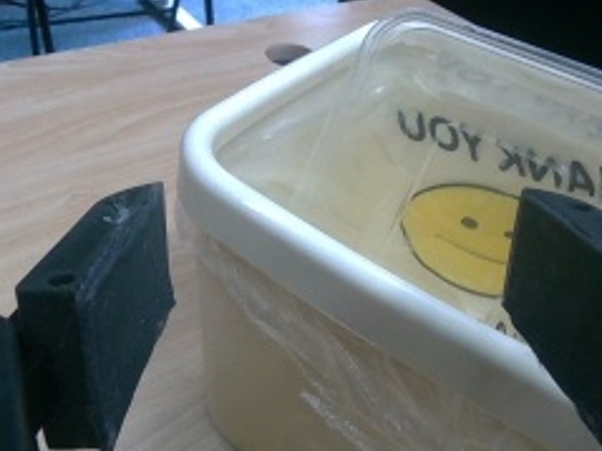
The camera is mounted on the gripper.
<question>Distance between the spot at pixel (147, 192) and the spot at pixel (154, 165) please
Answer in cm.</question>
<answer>29.2 centimeters.</answer>
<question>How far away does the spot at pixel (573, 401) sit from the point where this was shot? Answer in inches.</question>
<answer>3.4 inches.</answer>
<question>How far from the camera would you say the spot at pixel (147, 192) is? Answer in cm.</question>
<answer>9.6 centimeters.</answer>
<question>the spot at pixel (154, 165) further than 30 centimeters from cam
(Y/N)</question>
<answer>Y.</answer>
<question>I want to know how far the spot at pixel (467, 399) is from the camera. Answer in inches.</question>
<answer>4.8 inches.</answer>
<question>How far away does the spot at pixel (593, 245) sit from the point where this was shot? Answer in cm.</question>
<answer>8.0 centimeters.</answer>
